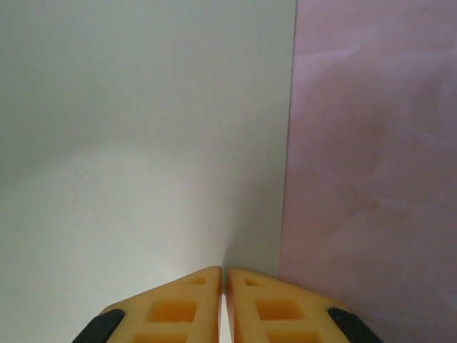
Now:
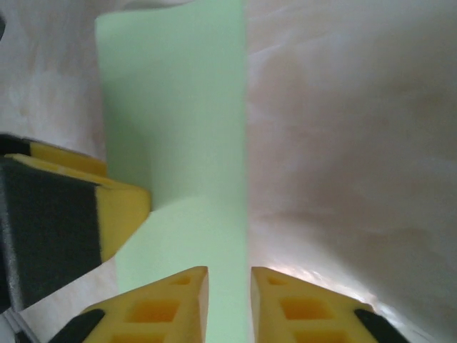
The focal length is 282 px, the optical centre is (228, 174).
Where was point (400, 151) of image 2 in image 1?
out of view
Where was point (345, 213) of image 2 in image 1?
[429, 330]
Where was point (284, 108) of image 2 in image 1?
[342, 159]
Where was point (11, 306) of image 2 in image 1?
moved
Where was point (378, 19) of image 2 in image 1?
out of view
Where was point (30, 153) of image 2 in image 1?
out of view
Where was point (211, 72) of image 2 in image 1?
[213, 75]
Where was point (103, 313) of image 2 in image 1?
on the gripper
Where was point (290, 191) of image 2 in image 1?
[337, 279]
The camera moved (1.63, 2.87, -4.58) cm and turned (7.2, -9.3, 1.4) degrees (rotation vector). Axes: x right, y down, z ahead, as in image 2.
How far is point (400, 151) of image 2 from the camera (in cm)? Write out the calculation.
Match in image 1: out of view, so can't triangulate
Depth by eye ≈ 8.4 cm
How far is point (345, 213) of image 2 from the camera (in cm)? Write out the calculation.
Match in image 1: (429, 330)
Lens distortion: small
Without the rotation = (429, 330) rotated by (-7.2, 9.3, -1.4) degrees = (538, 403)
Parallax in x = 538 - 345 = 193 px
Pixels from centre = 538 - 228 = 310 px
Depth = (focal length · move right - pixels from centre · move ahead) / parallax = (282 · 1.63 - 310 · (-4.58)) / 193 = (459.66 - (-1419.8)) / 193 = 1879.46 / 193 = 9.7 cm
